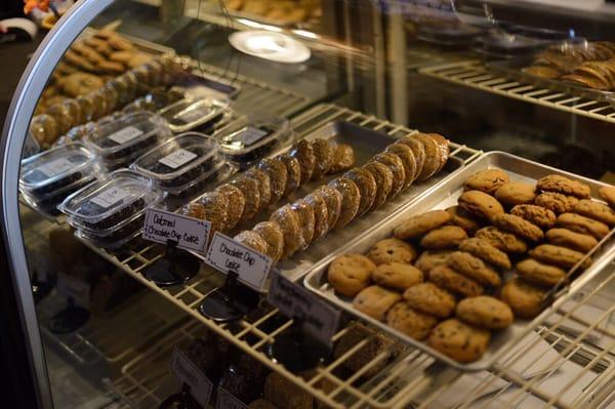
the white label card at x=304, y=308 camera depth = 1.35 meters.
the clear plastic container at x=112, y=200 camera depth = 1.71 meters.
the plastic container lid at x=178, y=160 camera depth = 1.79 meters.
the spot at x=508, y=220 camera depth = 1.47 meters.
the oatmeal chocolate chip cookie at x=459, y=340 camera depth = 1.33 meters.
